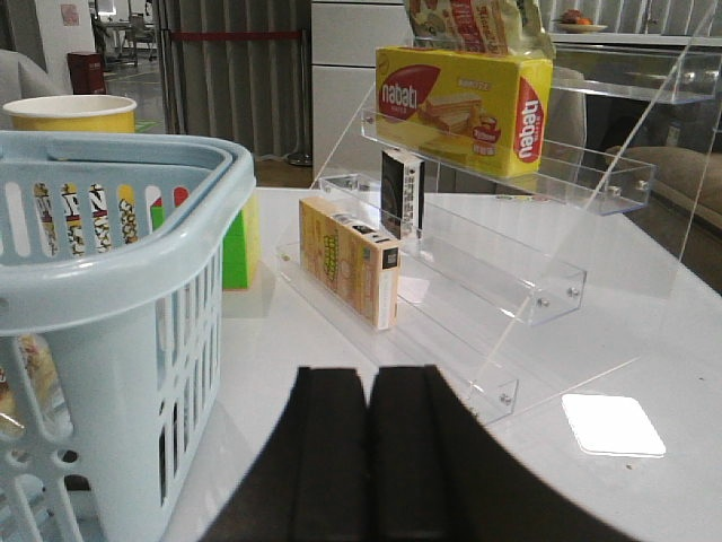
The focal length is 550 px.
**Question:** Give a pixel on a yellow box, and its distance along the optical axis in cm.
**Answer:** x=344, y=259, 51.8 cm

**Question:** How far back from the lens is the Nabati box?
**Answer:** ~47.4 cm

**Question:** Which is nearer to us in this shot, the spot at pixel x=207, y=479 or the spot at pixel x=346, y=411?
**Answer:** the spot at pixel x=346, y=411

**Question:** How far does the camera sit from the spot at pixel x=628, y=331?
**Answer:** ~52.0 cm

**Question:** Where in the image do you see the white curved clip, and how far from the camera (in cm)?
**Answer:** can't see any white curved clip

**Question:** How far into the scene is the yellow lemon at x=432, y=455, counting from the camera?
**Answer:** not in frame

